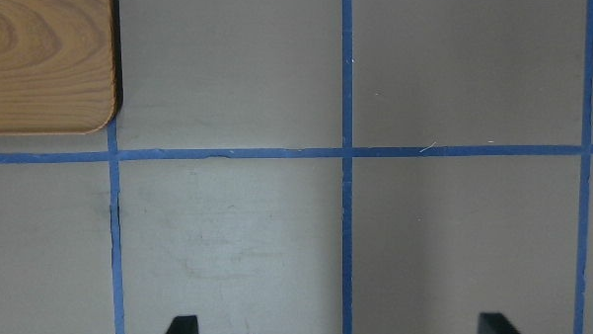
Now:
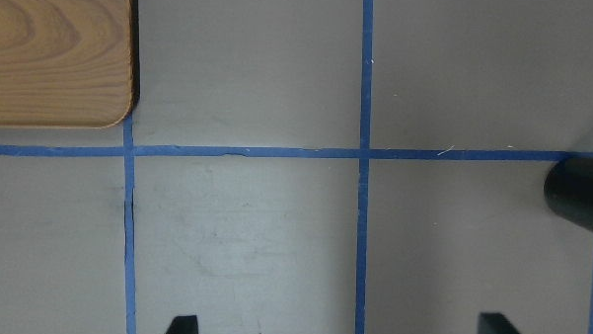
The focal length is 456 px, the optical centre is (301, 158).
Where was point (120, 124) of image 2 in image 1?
[104, 129]
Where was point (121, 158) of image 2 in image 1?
[106, 163]
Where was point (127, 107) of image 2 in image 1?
[110, 112]
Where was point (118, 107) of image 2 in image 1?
[102, 112]
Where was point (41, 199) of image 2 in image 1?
[27, 205]
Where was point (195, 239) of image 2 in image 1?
[182, 242]
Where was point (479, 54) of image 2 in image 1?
[458, 51]
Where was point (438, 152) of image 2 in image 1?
[421, 149]
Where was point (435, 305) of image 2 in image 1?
[422, 301]
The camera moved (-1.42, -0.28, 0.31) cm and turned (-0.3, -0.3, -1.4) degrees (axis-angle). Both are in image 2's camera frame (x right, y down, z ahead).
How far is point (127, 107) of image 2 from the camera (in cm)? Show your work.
In image 1: (110, 112)
Lens distortion: small
Corrected for the turn = (110, 112) rotated by (0.3, 0.3, 1.4) degrees = (114, 105)
Shift in x = 114 - 127 = -13 px
Pixels from centre = 114 - 301 = -187 px
Depth = (focal length * move right - pixels from centre * move ahead) / shift = (456 * (-1.42) - (-187) * 0.31) / (-13) = (-647.52 - (-57.97)) / (-13) = -589.55 / (-13) = 45.3 cm
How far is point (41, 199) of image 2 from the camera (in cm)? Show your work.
In image 1: (27, 205)
Lens distortion: small
Corrected for the turn = (27, 205) rotated by (0.3, 0.3, 1.4) degrees = (29, 196)
Shift in x = 29 - 41 = -12 px
Pixels from centre = 29 - 301 = -272 px
Depth = (focal length * move right - pixels from centre * move ahead) / shift = (456 * (-1.42) - (-272) * 0.31) / (-12) = (-647.52 - (-84.32)) / (-12) = -563.2 / (-12) = 46.9 cm
